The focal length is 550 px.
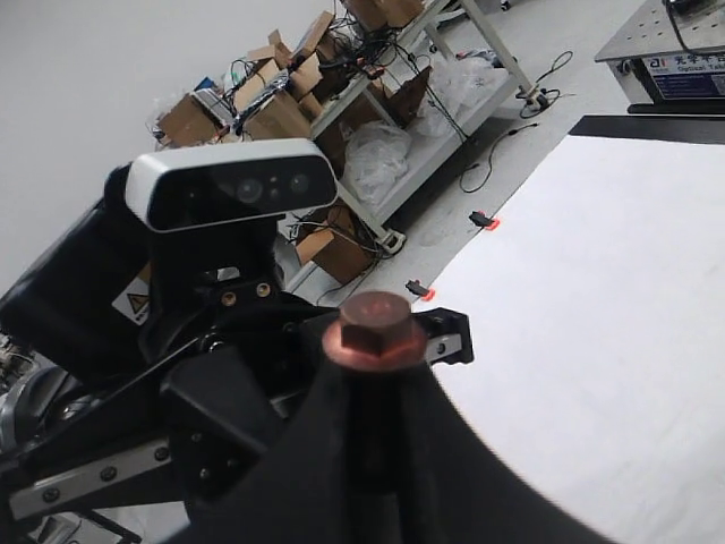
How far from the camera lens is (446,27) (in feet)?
12.472

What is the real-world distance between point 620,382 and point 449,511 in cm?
44.2

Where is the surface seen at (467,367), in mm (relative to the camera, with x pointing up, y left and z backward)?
(-127, -105, -590)

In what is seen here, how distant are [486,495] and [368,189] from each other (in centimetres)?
271.9

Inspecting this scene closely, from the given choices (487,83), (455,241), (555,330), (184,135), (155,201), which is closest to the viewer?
(155,201)

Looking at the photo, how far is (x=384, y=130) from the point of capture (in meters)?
2.993

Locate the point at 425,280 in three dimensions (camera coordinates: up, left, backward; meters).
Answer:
(-0.134, -0.233, -2.280)

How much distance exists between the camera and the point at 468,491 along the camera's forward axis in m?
0.075

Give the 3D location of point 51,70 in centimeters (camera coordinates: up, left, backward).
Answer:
(124.8, 223.6, -393.9)

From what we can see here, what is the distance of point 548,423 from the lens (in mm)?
477

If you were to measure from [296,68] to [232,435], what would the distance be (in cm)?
262.5

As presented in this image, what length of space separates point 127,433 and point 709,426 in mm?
380

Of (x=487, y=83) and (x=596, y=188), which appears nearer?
(x=596, y=188)

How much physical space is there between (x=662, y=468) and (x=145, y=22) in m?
4.510

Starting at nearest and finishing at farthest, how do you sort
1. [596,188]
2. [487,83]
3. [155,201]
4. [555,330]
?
[155,201] → [555,330] → [596,188] → [487,83]

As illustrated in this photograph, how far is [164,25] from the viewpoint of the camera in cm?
413.8

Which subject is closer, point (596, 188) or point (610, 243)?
point (610, 243)

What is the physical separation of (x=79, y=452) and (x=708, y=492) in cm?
37.1

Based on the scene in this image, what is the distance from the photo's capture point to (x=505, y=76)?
9.032 feet

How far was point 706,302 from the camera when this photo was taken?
460 millimetres

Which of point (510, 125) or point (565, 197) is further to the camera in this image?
point (510, 125)

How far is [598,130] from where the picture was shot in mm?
759

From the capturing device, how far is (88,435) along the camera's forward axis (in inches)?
7.35
